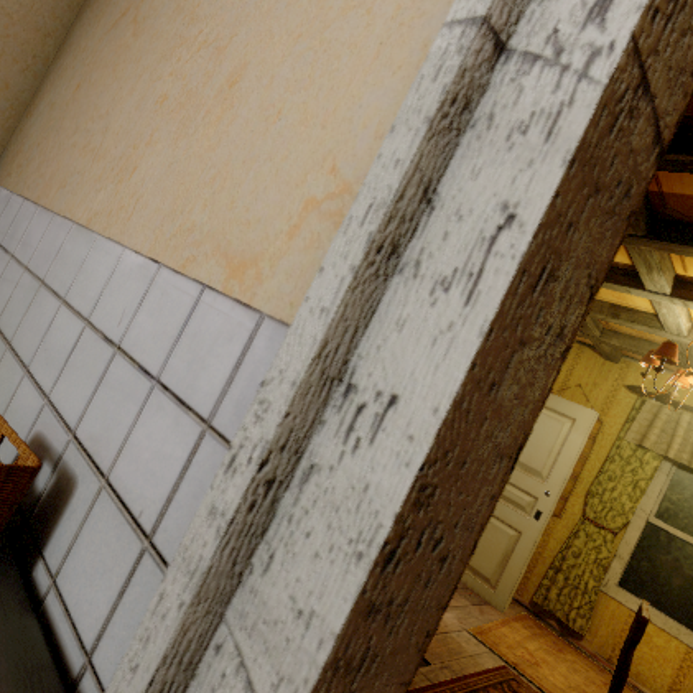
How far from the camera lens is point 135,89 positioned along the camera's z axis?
4.55 ft

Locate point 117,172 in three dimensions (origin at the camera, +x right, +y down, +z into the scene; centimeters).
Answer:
(-59, -45, 127)

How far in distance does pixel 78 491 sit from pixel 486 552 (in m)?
5.23

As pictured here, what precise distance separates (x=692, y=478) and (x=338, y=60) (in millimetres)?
6027

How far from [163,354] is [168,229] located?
28cm

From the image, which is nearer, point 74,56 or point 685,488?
point 74,56

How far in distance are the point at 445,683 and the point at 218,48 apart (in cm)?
359

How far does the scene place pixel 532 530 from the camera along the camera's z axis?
209 inches

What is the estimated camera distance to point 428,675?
336cm

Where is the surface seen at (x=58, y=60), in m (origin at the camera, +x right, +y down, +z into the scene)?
(-1.21, -1.20, 2.04)

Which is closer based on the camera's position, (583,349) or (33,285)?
(33,285)

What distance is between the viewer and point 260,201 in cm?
86

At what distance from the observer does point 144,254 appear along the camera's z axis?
1.05 m

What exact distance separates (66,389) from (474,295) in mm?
878

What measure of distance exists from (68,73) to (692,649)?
639 centimetres

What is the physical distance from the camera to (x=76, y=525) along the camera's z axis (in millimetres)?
877

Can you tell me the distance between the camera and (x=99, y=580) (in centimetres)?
80

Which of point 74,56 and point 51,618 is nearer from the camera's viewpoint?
point 51,618

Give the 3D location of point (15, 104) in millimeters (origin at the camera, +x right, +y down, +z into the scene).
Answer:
(-1411, -1032, 2067)

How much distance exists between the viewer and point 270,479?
2.03ft

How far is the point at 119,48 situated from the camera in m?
1.60

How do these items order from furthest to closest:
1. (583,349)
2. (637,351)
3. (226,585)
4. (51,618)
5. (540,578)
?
(583,349) → (540,578) → (637,351) → (51,618) → (226,585)

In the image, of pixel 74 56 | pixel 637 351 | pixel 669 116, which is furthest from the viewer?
pixel 637 351
